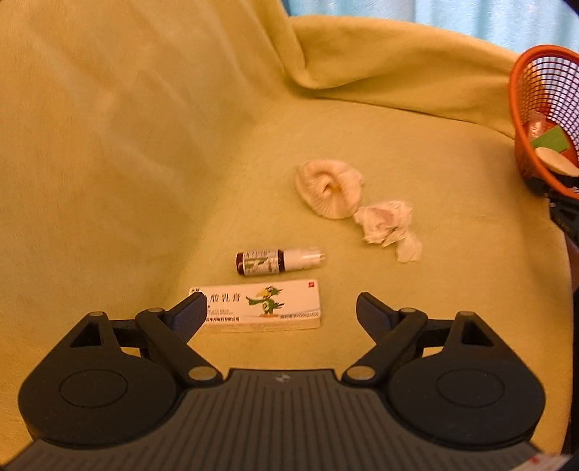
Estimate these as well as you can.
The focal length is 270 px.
Given 0.1m, is the crumpled tissue located at (x=389, y=226) nearer the camera than that? Reply YES or NO. NO
Work out how far the white medicine box is from the camera's viewpoint. Measure in m. Roughly is fine. 0.22m
Depth of the spot at pixel (x=282, y=95) from the viewer in m? Roughly is fine. 0.48m
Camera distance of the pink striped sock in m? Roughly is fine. no pink striped sock visible
